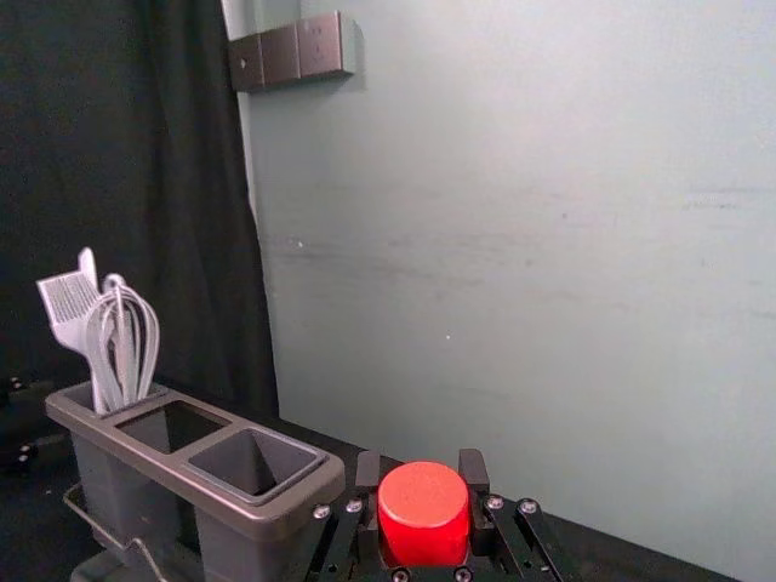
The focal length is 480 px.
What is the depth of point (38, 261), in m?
0.732
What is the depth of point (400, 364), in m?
0.874
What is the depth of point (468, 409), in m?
0.819
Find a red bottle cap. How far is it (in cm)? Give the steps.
Position in the image: (424, 514)
Edge pixels: (377, 514), (471, 514)
Size in pixels = 471 − 377 = 94 px
Real size ≈ 2.5 cm
Distance = focal length × real size ÷ size in pixels = 480 × 2.5 ÷ 94 = 12.8 cm
